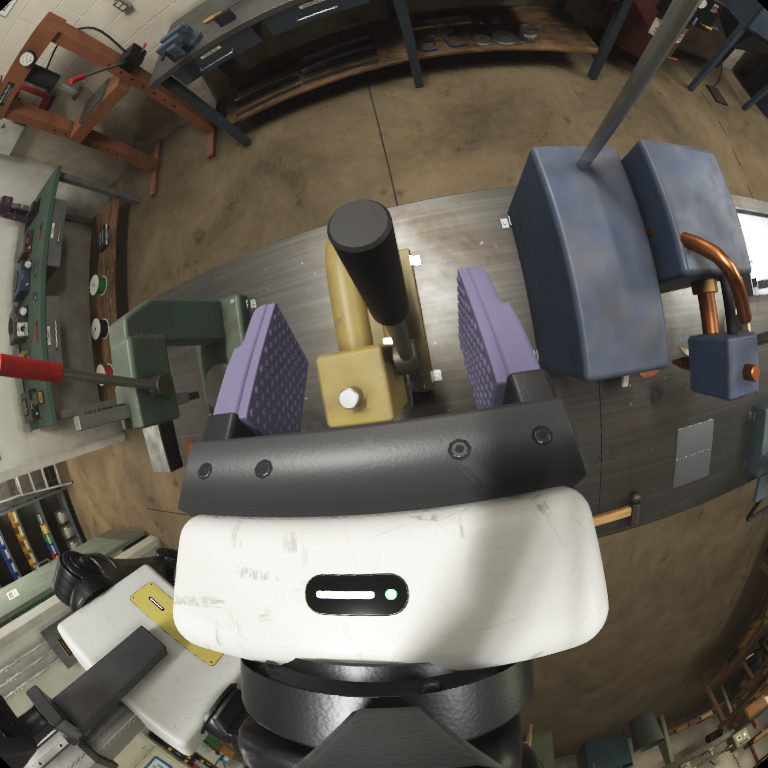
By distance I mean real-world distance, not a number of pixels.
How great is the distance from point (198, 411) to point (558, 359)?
0.888 meters

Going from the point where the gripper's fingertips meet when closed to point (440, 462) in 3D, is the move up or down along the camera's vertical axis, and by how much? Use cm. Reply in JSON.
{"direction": "down", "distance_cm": 4.2}

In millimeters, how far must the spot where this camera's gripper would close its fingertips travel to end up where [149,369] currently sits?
532

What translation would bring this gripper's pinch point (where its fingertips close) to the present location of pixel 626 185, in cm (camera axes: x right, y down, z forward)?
(35.0, -25.7, 17.7)

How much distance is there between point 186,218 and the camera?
1.750 metres

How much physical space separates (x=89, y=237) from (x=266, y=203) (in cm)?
195.4

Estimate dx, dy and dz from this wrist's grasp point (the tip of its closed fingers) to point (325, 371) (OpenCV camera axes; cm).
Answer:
(-6.0, 1.2, 21.9)

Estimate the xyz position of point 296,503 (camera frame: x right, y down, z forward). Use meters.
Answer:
(-0.018, 0.025, 0.062)

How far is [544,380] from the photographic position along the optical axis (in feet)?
0.242

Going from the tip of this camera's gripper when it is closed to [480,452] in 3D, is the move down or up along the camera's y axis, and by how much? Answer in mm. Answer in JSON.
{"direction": "down", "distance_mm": 40}

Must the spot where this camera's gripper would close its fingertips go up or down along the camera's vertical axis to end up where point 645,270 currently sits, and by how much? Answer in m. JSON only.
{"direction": "up", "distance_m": 0.129}

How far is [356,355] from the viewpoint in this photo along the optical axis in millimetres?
338

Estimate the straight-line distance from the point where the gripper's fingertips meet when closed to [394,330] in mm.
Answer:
110

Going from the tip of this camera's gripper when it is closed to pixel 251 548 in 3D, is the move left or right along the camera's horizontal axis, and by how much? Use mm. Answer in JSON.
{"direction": "left", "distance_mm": 23}

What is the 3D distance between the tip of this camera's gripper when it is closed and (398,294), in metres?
0.045

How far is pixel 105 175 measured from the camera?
175.8 centimetres

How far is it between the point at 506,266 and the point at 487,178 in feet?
3.692

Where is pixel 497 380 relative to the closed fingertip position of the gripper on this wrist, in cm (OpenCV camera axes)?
(3.3, 2.5, -5.0)

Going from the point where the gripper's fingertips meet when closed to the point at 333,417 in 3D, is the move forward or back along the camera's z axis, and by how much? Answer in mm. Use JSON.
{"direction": "forward", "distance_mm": 224}

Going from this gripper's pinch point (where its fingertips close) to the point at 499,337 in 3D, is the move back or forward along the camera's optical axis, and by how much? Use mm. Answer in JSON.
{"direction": "back", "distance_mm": 43}
